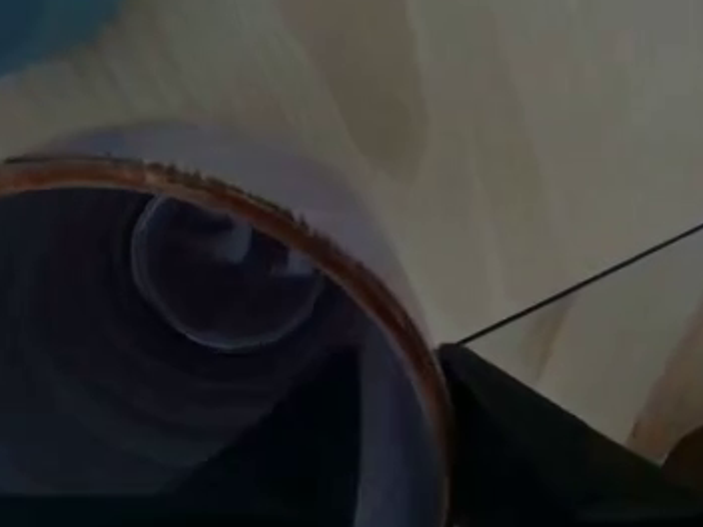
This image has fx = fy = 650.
1. Give the depth of pixel 602,338 relative to the camera. Use cm.
23.8
2. Need depth of pixel 246,286 from the camera. Use cm.
16.9
3. Is the separation between pixel 644,484 and the camera under 10 centimeters? Yes or no?
Yes.
4. How far into the scene is pixel 264,448, counting from the camera (cm)?
6.9
